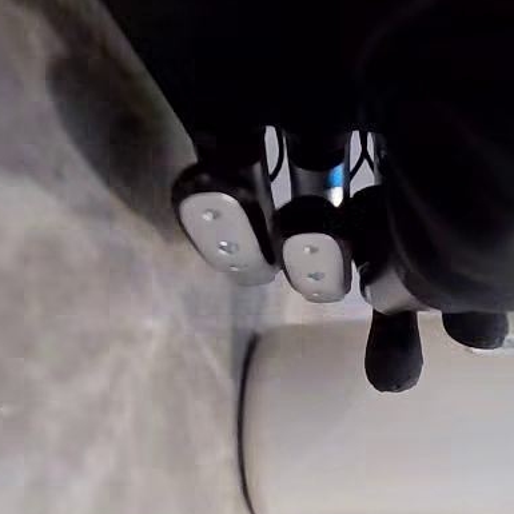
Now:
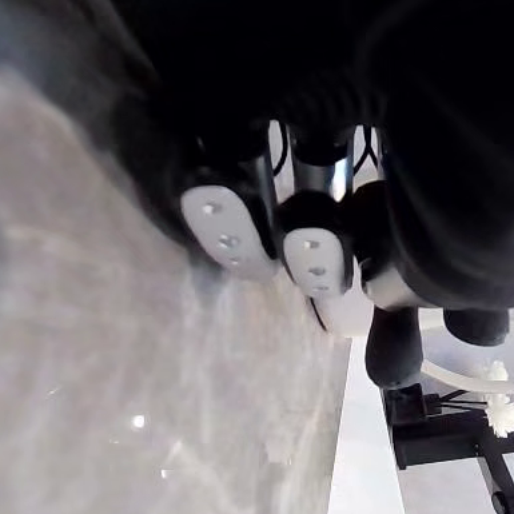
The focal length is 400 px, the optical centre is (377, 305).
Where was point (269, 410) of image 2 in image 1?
out of view
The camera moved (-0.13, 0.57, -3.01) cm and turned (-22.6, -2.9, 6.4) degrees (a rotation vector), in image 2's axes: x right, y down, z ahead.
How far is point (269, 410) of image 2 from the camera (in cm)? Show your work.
Match in image 1: out of view, so can't triangulate
Depth by eye ≈ 14.0 cm
